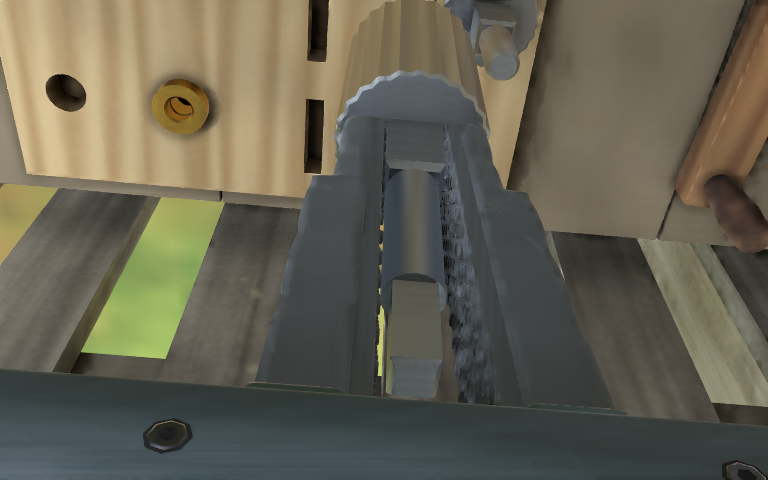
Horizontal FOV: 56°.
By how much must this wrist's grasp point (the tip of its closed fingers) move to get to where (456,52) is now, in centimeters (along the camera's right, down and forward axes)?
(1.4, -3.4, 1.4)

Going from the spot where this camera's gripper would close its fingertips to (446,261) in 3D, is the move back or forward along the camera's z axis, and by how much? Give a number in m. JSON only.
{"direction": "back", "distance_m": 0.038}

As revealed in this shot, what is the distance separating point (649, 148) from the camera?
47.5 cm

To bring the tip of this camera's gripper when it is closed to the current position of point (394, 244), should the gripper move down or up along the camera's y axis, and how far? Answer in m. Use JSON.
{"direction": "down", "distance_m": 0.024}

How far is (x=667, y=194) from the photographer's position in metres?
0.494

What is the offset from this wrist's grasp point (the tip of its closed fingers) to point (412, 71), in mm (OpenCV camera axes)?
(0, -23, -8)

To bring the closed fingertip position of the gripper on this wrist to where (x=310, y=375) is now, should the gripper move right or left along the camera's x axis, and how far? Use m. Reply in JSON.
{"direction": "left", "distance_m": 0.018}

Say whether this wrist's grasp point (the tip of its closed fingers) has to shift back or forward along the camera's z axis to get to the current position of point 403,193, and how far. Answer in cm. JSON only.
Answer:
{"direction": "back", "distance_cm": 3.1}

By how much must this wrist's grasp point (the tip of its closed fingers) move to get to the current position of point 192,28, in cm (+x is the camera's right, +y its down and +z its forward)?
(-11.7, -9.7, 20.4)

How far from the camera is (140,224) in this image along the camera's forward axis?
1.821 feet

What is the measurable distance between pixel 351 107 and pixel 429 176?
3.5cm

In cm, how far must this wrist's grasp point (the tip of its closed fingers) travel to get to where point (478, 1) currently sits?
15.3

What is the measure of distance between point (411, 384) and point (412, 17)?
0.143 m

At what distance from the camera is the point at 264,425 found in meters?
0.074

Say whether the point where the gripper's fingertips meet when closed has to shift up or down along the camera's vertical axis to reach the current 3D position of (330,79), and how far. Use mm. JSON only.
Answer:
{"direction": "up", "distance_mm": 72}

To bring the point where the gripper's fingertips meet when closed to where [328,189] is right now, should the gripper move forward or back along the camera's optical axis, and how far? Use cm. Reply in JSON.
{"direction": "back", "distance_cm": 5.3}

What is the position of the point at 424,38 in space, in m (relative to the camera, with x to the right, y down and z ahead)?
(0.012, -0.062, 0.221)

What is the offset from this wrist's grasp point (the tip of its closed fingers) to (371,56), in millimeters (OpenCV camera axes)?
(-12, -33, 12)

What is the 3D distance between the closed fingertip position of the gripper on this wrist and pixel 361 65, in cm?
3.5
